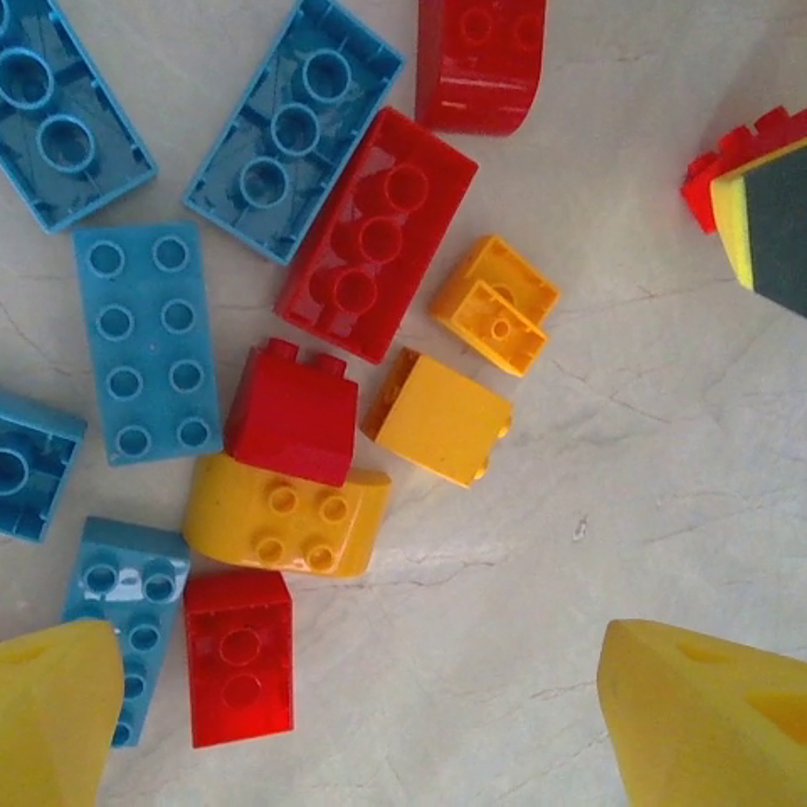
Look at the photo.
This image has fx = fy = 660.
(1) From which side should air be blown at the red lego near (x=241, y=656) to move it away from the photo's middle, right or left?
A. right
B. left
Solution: A
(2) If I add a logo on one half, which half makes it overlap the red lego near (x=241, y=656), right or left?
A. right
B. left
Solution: B
